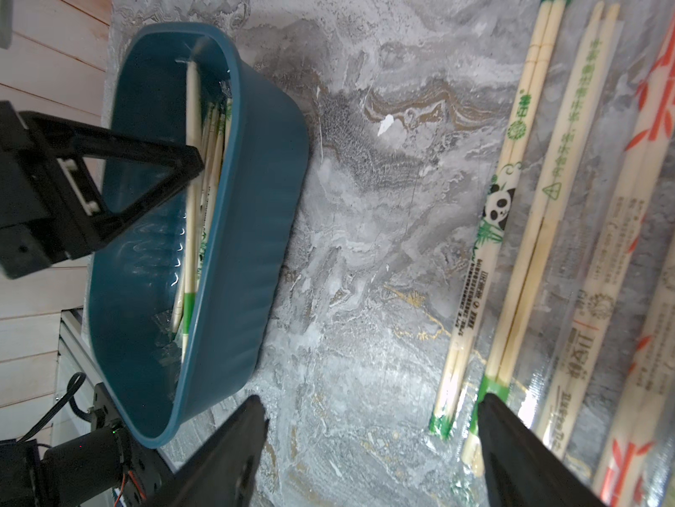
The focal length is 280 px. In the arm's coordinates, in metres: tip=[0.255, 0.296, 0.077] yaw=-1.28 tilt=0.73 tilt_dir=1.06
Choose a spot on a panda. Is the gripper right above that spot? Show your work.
Panda: at (498, 201)
Going straight down, the gripper lands at: (440, 357)
Gap right in the image ~ 0.030 m
Gap up in the image ~ 0.073 m
Image right, in the arm's axes = (cos(yaw), sin(yaw)) = (cos(-1.28), sin(-1.28)) = (0.287, -0.958)
Image up, in the arm's axes = (-sin(yaw), cos(yaw)) = (0.958, 0.287)
Move = gap right * image right + gap up * image up = 0.030 * (0.287, -0.958) + 0.073 * (0.958, 0.287) = (0.079, -0.008) m
Target = tip + move = (0.255, 0.296) + (0.079, -0.008) = (0.334, 0.288) m
Distance to move = sqrt(0.079**2 + (-0.008)**2) = 0.079 m
Lined up (within 0.02 m)? 0.079 >= 0.02, so no
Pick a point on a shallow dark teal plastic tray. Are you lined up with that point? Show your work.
Shallow dark teal plastic tray: at (133, 287)
Going straight down, the gripper lands at: (440, 357)
Gap right in the image ~ -0.267 m
Gap up in the image ~ 0.024 m
Image right, in the arm's axes = (cos(yaw), sin(yaw)) = (cos(-1.28), sin(-1.28)) = (0.287, -0.958)
Image up, in the arm's axes = (-sin(yaw), cos(yaw)) = (0.958, 0.287)
Move = gap right * image right + gap up * image up = -0.267 * (0.287, -0.958) + 0.024 * (0.958, 0.287) = (-0.054, 0.263) m
Target = tip + move = (0.255, 0.296) + (-0.054, 0.263) = (0.201, 0.559) m
Distance to move = sqrt((-0.054)**2 + 0.263**2) = 0.268 m
Lined up (within 0.02 m)? 0.268 >= 0.02, so no
